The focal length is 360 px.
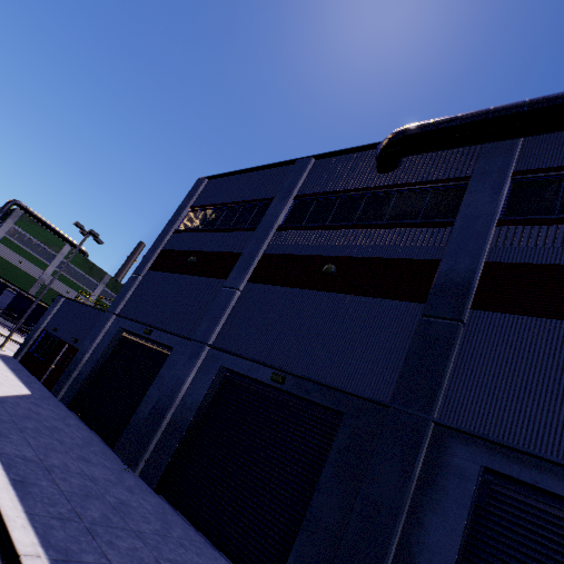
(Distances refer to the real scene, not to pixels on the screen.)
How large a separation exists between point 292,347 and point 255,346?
1479mm

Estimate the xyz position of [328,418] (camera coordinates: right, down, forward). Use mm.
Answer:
(1245, 3762, 9671)

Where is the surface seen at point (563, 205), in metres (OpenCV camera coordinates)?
(7.17, -1.93, 9.93)

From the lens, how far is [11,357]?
21.2 m

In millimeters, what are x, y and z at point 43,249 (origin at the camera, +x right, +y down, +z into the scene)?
(-36590, -4883, 52000)

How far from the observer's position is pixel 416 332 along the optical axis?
9.37 m

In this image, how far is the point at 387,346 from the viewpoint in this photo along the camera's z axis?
9739mm

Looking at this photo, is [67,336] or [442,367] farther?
[67,336]

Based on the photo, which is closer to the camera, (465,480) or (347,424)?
(465,480)

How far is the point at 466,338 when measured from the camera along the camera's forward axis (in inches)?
350

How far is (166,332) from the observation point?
1492 centimetres

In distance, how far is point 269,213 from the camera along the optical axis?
16.1 metres

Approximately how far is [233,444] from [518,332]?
8.12 m

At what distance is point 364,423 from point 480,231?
6033mm

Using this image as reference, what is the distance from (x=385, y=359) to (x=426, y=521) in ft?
12.0

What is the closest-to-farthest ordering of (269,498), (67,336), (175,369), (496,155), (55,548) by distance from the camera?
(55,548)
(269,498)
(496,155)
(175,369)
(67,336)

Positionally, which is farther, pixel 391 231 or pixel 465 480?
pixel 391 231

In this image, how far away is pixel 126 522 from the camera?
7.19 metres

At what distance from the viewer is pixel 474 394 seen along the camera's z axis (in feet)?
26.5

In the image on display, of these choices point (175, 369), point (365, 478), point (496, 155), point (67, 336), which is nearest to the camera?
point (365, 478)

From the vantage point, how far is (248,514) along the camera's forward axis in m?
9.10

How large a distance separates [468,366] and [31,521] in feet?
30.0

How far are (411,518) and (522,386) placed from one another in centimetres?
357
